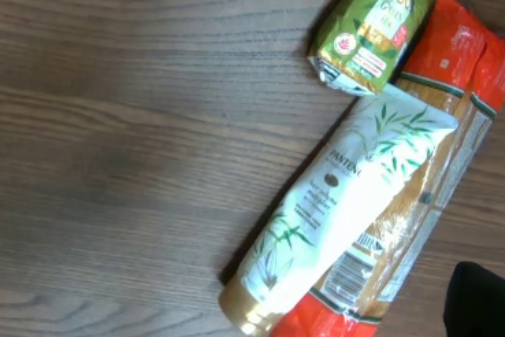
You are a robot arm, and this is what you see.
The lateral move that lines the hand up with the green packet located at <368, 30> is 11 centimetres right.
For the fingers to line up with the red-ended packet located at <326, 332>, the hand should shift 9 centimetres right.
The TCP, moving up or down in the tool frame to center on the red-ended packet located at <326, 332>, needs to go 21 centimetres down.
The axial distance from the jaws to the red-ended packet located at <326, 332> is 16 centimetres.
